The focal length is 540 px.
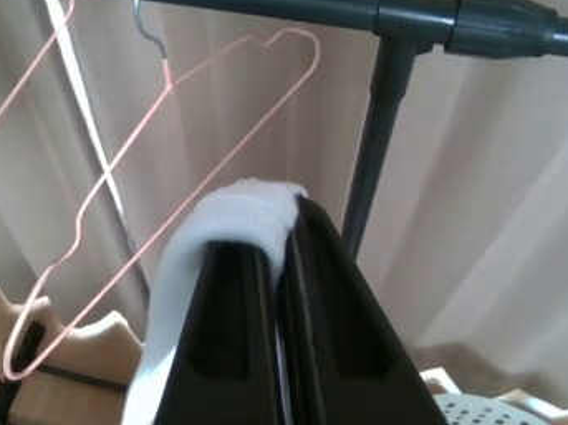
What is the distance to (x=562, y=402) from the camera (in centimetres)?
123.6

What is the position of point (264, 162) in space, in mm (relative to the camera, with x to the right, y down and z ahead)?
(-31, -73, 804)

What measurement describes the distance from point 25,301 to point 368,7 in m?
1.30

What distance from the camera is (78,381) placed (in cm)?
123.8

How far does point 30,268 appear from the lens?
1.18 meters

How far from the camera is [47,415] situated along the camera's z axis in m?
1.19

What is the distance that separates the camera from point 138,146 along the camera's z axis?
0.81m

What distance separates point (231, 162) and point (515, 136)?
389 millimetres

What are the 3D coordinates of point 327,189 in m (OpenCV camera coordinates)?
(0.063, -0.033, 0.815)

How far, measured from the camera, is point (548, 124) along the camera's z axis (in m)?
0.68

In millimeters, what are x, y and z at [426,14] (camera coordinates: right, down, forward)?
(73, -103, 290)

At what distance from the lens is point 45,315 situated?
1327 millimetres

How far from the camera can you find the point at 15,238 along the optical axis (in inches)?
42.44

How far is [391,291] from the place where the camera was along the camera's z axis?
1.03 m
